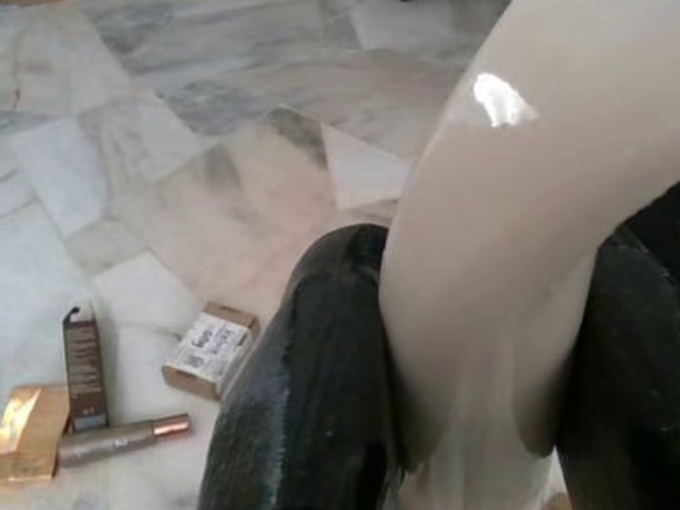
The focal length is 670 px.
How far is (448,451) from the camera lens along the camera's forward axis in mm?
77

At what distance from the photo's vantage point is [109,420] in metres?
0.890

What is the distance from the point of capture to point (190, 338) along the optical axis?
3.103ft

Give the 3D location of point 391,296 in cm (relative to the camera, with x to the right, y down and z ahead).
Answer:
(0.5, 0.4, 6.7)

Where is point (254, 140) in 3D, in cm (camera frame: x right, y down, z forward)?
(-16.6, -22.5, 131.6)

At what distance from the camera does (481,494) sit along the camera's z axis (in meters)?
0.086

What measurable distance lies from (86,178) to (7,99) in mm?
364

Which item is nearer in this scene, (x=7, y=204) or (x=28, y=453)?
(x=28, y=453)

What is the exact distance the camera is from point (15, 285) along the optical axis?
1096 mm

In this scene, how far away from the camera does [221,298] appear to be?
1046 mm

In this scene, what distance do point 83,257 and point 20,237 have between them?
0.132 m

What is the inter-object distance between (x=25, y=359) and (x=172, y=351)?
0.213 metres

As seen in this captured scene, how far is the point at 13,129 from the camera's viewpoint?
139.5 centimetres

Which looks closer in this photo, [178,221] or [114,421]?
[114,421]

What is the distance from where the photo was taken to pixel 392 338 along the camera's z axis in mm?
68

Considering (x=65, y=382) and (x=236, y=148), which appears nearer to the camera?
(x=65, y=382)

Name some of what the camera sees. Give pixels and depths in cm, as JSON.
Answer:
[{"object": "dustpan handle", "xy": [633, 86], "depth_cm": 8.4}]
